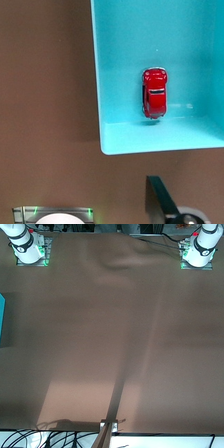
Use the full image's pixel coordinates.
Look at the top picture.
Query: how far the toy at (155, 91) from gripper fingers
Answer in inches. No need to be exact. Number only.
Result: 15
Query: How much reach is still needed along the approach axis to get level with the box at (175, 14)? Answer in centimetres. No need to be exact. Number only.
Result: 35
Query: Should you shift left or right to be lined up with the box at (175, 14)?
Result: right
